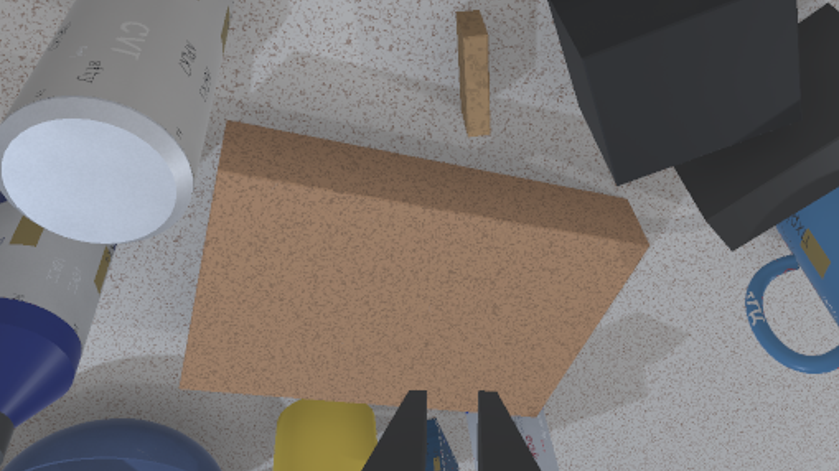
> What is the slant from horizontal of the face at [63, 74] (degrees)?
90
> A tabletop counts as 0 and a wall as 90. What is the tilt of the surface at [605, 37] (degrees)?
90
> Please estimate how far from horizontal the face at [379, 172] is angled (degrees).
90
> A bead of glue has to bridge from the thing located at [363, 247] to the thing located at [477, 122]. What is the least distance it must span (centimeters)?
3.4
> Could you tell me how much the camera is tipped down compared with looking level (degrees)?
47
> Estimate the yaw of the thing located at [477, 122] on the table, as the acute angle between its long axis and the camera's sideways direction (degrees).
85
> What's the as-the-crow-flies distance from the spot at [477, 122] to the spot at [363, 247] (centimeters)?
8.5
